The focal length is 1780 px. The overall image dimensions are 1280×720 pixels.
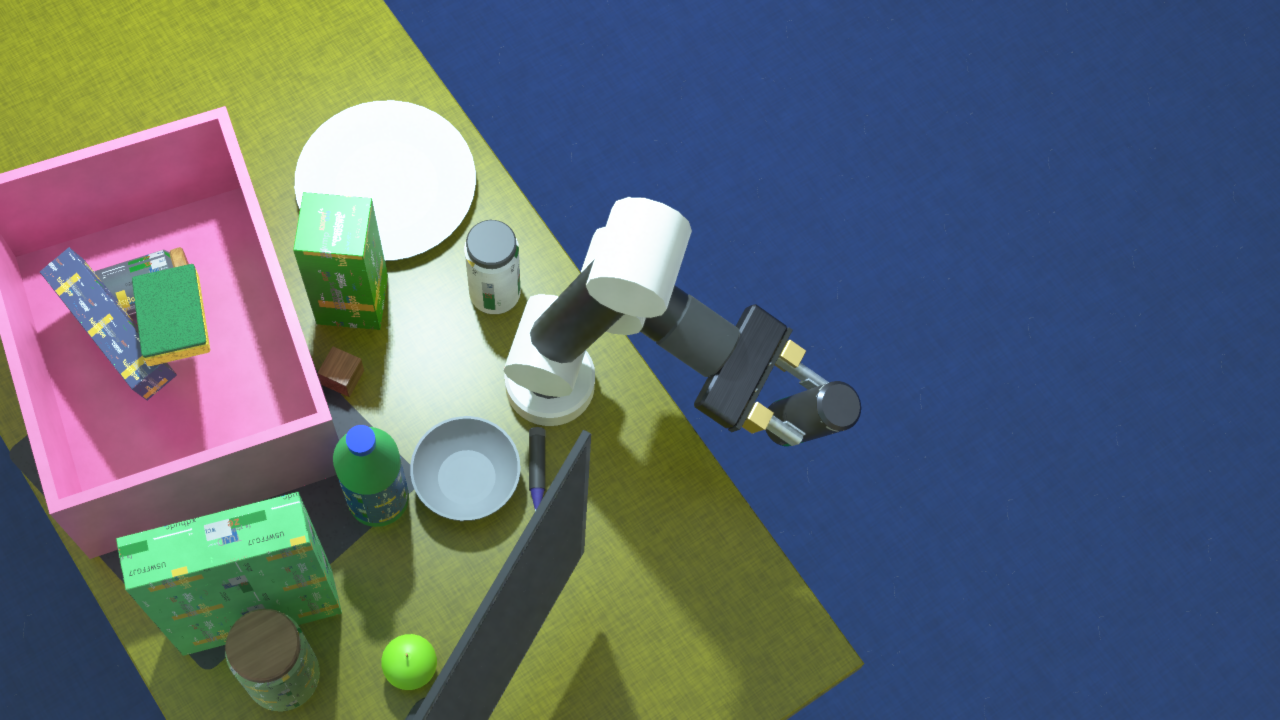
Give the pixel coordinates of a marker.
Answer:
[537,464]

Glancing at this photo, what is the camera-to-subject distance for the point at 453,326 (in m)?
2.104

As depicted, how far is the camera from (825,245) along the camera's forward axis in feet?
9.346

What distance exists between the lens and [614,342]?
2.105 meters

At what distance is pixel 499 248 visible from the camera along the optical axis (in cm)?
199.0

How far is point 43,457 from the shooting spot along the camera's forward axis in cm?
184.3

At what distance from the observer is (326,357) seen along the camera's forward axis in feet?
6.699

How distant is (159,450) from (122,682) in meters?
0.653

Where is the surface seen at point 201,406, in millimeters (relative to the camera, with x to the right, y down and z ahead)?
(-504, 54, 2048)

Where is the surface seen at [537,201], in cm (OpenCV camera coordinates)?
(-16.4, -25.4, 285.5)

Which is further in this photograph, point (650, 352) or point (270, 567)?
point (650, 352)

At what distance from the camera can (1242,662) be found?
2623mm

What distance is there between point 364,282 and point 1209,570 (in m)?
1.414

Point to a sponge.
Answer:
[170,315]

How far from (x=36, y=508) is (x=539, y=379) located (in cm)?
105.3

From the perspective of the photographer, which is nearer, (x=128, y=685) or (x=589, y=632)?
(x=589, y=632)

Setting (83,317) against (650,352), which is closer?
(83,317)

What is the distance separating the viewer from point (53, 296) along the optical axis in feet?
6.861

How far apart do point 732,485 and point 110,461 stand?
27.86 inches
